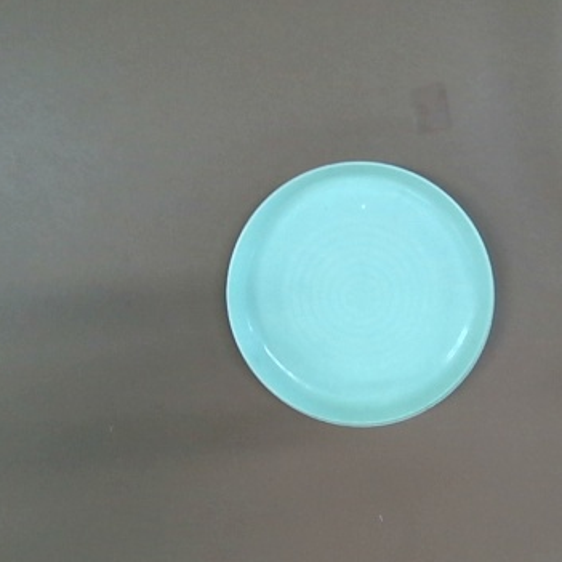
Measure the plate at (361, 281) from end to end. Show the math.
True size ≈ 18.8 cm
Endpoints: (226, 293), (493, 293)
Size in pixels = 493 − 226 = 267 px
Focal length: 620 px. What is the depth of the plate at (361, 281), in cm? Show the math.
Depth = focal length × true size / size in pixels = 620 × 18.8 / 267 = 43.7 cm
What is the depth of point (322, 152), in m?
0.421
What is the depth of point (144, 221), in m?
0.432
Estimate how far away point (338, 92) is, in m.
0.411
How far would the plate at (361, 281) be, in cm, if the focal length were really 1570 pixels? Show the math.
Depth = focal length × true size / size in pixels = 1570 × 18.8 / 267 = 110.5 cm
